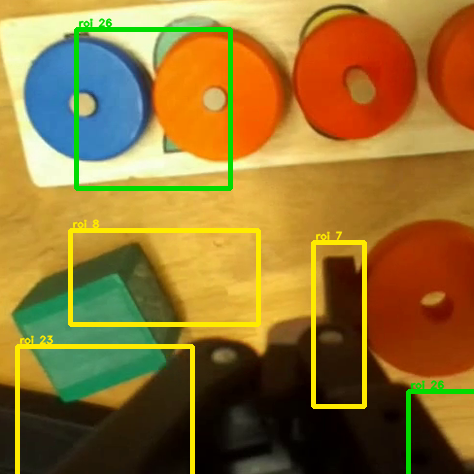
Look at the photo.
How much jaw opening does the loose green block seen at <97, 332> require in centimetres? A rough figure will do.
5 centimeters

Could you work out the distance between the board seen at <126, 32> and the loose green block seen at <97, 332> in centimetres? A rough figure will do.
10 centimeters

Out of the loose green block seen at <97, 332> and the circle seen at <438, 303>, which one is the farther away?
The loose green block

